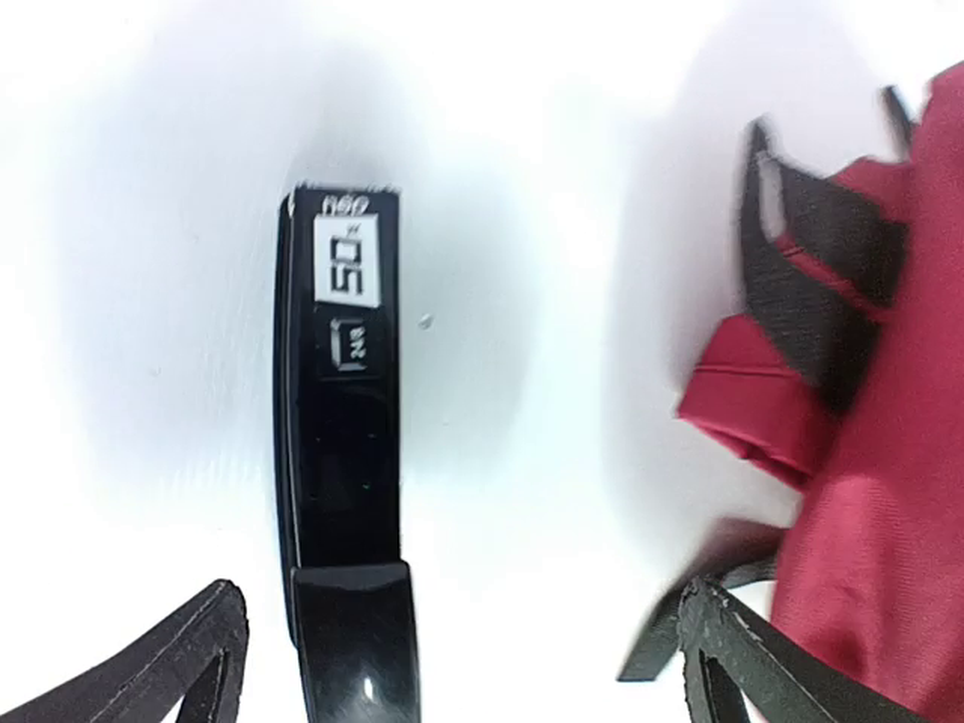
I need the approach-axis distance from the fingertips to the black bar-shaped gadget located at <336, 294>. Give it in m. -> 0.036 metres
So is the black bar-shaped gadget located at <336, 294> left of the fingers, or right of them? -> left
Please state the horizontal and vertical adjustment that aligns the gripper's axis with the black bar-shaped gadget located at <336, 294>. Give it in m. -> left: 0.028 metres, up: 0.053 metres
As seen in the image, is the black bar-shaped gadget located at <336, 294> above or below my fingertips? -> above
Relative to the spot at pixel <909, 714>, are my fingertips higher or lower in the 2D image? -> higher
